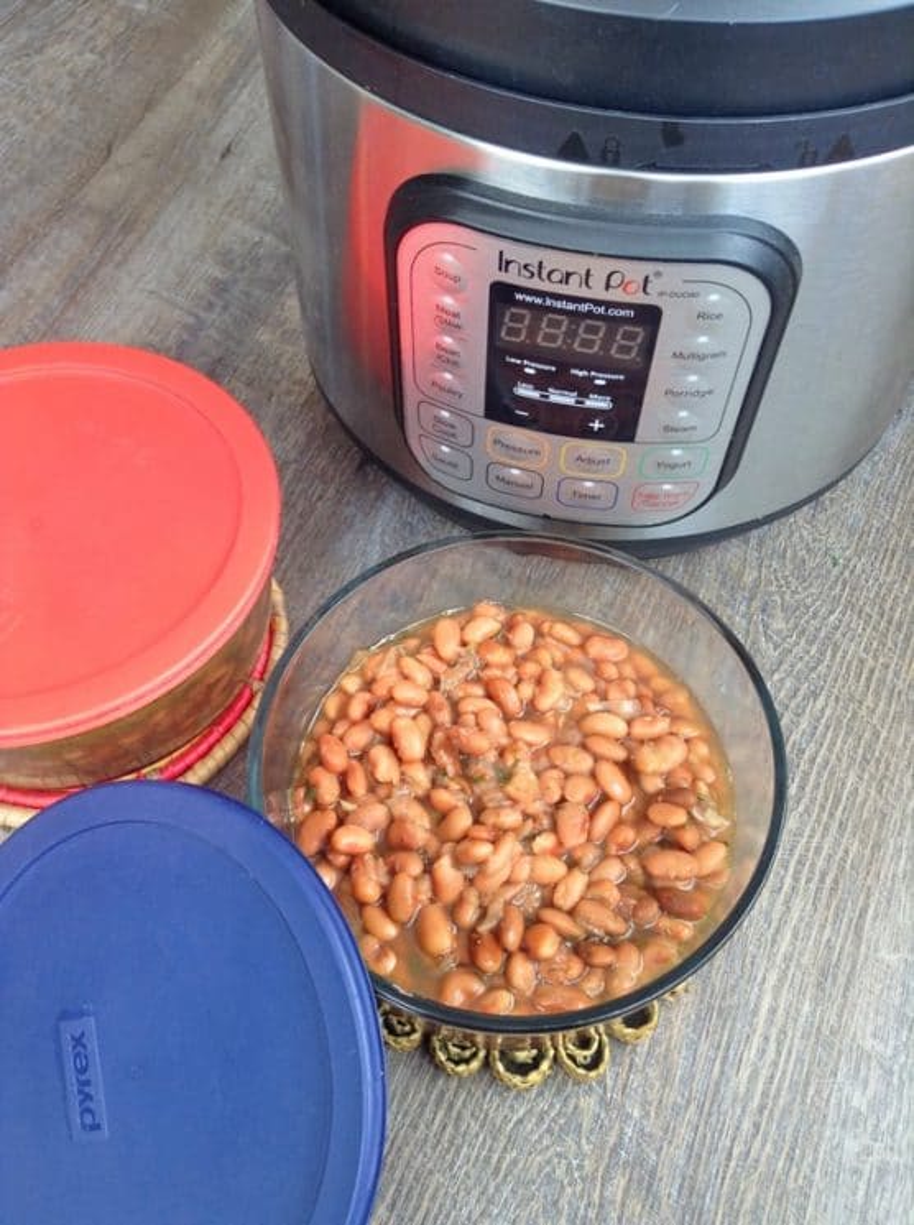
Operator: depth from camera for the digital display seen at (x=567, y=362)
A. 0.426 meters B. 0.265 meters C. 0.684 meters
Robot: C. 0.684 meters
Operator: camera distance: the 'instant pot' logo text seen at (x=574, y=277) less than the glass bowl seen at (x=554, y=592)?
A. Yes B. No
Robot: A. Yes
Operator: what is distance of point (x=827, y=306) to the camera
A. 1.208 meters B. 3.899 meters C. 2.171 meters D. 0.673 meters
Robot: D. 0.673 meters
Operator: What's the camera's distance to the control panel?
A. 1.184 meters B. 2.035 meters C. 0.401 meters D. 0.689 meters
Robot: D. 0.689 meters
Operator: Of point (x=319, y=987) and the woven round trivet seen at (x=523, y=1058), which lies nearer to the camera?
A. the woven round trivet seen at (x=523, y=1058) B. point (x=319, y=987)
Robot: B. point (x=319, y=987)
